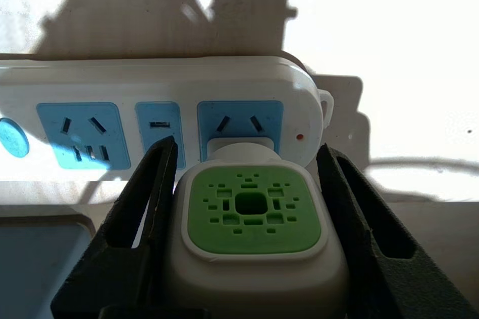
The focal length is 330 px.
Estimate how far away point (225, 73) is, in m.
0.146
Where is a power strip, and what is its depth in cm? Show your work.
Position in the image: (31, 120)
Opposite edges: (121, 60), (123, 179)
Size in the image = √((123 - 121)² + (179 - 60)²) = 119 px
Physical size ≈ 6.1 cm
Distance = focal length × physical size / size in the image = 330 × 6.1 / 119 = 16.9 cm
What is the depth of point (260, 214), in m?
0.093
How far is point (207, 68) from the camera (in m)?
0.150
